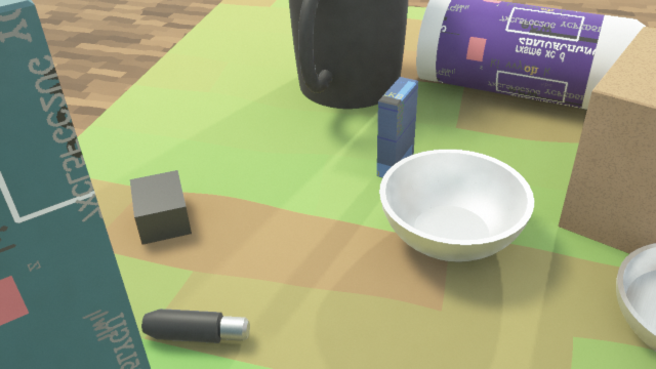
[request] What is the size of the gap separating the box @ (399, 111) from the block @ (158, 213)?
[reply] approximately 0.12 metres
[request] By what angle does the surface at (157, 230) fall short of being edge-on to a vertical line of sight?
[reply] approximately 0°
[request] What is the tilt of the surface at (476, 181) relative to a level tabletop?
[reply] approximately 59°
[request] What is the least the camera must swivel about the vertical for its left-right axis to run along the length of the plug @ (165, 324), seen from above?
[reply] approximately 6°
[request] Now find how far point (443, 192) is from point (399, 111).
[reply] approximately 0.06 metres
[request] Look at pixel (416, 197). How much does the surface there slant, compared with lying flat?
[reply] approximately 47°
